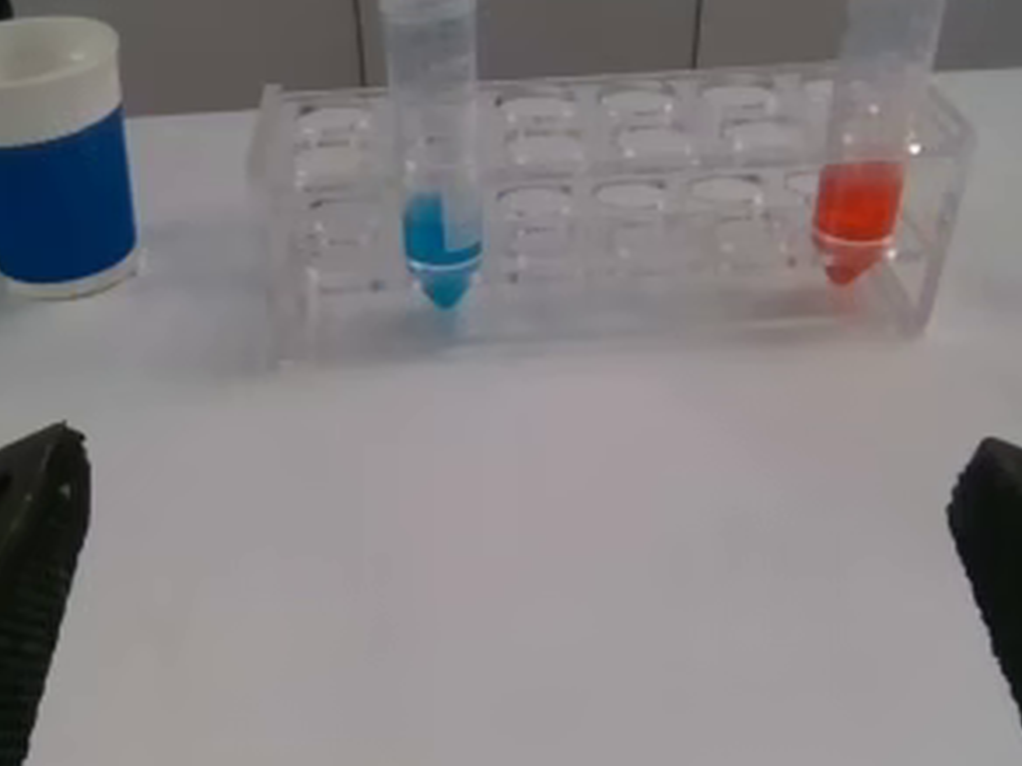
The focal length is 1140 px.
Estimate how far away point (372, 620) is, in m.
0.32
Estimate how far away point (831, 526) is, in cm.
33.4
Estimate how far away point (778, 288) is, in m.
0.41
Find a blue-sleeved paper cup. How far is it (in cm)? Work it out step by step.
Pixel: (57, 176)
Edges: (9, 23), (34, 291)
Span in pixels = √((34 - 9)² + (291 - 23)²) = 269 px
Actual span ≈ 10.5 cm
Depth = focal length × actual span / span in pixels = 1140 × 10.5 / 269 = 44.5 cm
